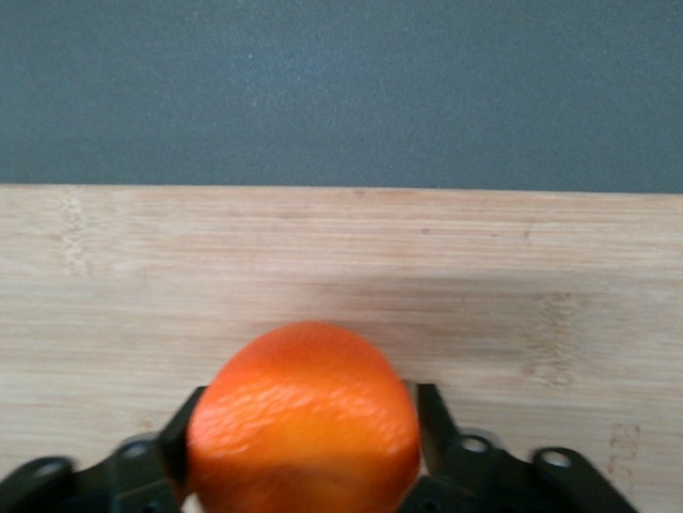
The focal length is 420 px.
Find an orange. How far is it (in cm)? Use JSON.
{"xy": [302, 426], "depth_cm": 10.9}
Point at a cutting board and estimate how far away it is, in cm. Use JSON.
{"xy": [535, 304], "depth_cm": 14.9}
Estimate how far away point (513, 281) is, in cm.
14.8
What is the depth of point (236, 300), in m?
0.159
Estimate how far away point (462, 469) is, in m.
0.099
